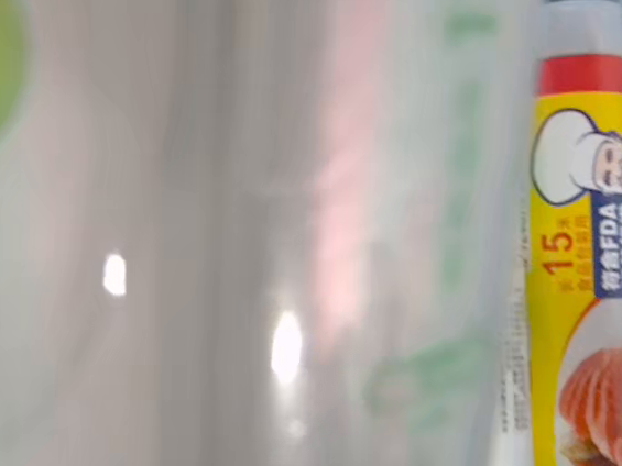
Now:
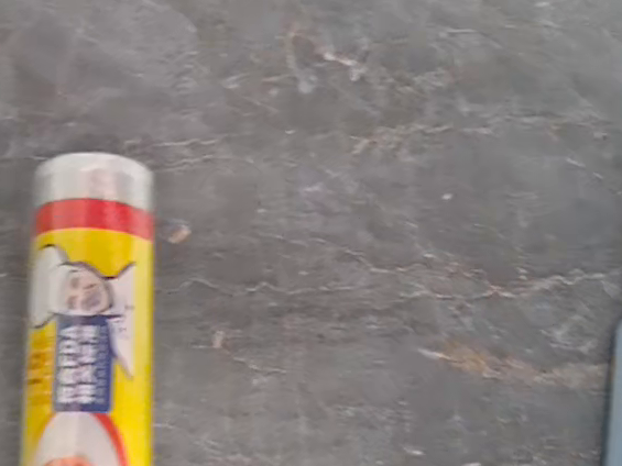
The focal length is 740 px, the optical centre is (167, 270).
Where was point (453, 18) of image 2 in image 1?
out of view
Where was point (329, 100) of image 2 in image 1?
out of view
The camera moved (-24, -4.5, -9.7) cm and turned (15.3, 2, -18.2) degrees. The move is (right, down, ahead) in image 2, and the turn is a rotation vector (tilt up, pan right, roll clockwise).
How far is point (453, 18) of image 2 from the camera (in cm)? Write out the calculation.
Match in image 1: out of view, so can't triangulate
Depth by eye ≈ 34.1 cm
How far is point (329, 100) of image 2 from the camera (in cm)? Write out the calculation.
Match in image 1: out of view, so can't triangulate
Depth by eye ≈ 31.2 cm
